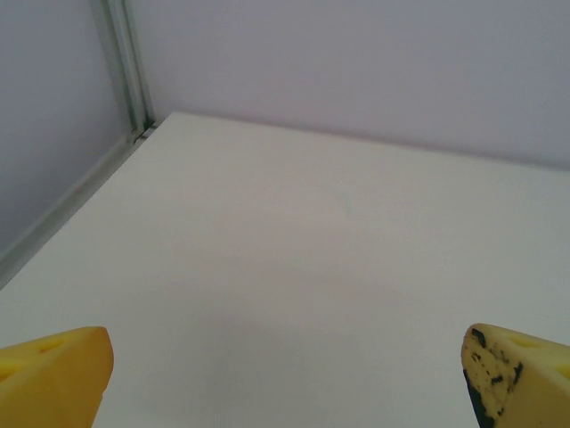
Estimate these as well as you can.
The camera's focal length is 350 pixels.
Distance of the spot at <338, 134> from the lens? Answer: about 18.4 in
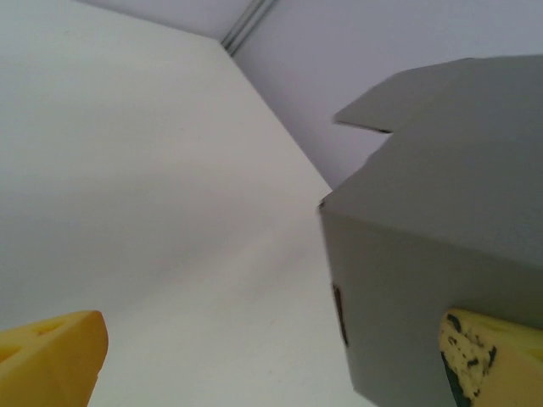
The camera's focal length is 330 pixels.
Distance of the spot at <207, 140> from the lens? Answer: about 19.1 in
